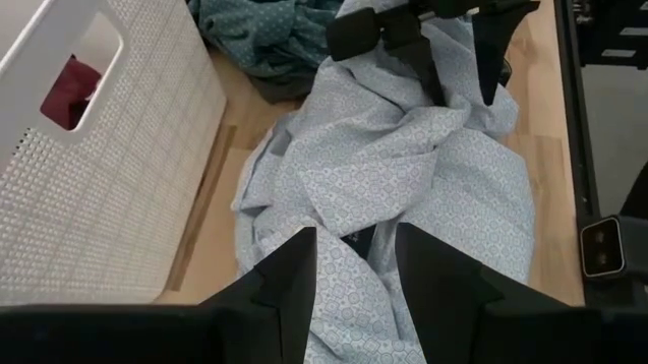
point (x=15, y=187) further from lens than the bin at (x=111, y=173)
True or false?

false

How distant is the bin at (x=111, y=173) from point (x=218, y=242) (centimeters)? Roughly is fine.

Just about 13 cm.

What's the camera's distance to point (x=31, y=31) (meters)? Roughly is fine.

About 0.17 m from the camera.

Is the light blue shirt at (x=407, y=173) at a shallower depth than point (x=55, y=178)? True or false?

false

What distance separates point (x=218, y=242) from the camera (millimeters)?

Approximately 340 mm.

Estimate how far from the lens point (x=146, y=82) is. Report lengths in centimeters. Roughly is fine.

I'd say 26 cm.

